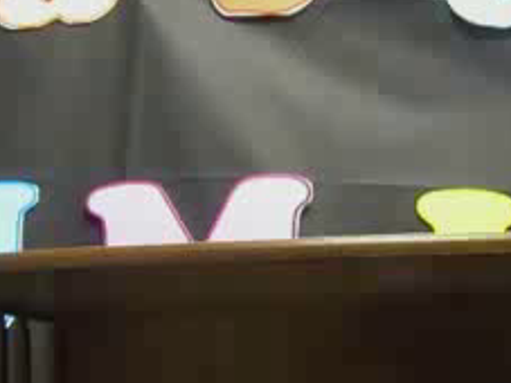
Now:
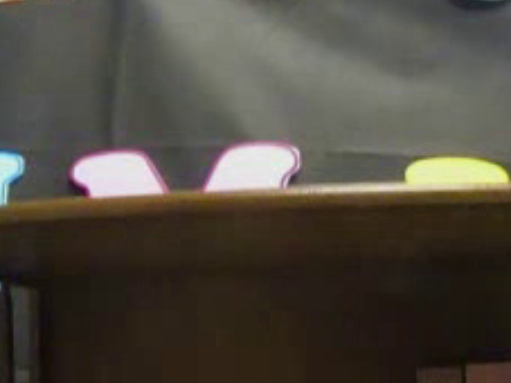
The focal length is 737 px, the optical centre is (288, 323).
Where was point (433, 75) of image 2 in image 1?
[444, 105]
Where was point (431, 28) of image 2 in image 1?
[442, 57]
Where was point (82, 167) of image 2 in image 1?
[96, 198]
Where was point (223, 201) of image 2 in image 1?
[237, 251]
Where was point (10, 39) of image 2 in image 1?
[25, 67]
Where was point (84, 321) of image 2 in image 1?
[100, 356]
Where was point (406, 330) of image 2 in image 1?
[415, 365]
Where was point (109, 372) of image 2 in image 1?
out of view
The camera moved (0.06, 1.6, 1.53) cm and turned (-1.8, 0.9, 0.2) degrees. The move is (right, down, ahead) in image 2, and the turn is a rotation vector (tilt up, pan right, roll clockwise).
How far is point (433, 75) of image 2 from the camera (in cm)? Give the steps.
Match in image 1: (444, 105)
Lens distortion: too large to triangulate
Estimated depth: about 121.3 cm
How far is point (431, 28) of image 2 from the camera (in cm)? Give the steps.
Match in image 1: (442, 57)
Lens distortion: too large to triangulate
Estimated depth: about 123.3 cm
